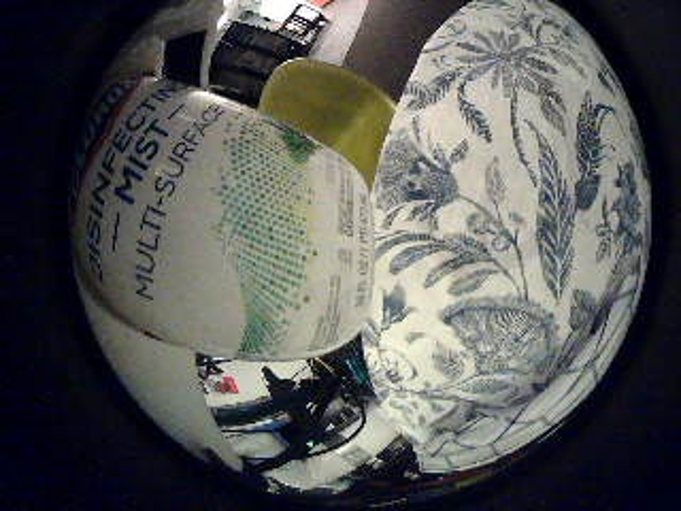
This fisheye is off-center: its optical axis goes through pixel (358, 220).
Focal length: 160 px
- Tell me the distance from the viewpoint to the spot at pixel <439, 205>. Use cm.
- 12.6 centimeters from the camera.
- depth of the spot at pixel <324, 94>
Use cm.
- Roughly 52.6 centimeters.
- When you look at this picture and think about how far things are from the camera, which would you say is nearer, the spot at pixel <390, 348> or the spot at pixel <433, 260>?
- The spot at pixel <433, 260> is in front.
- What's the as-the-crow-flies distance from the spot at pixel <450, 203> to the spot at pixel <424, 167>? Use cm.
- Around 4.0 centimeters.
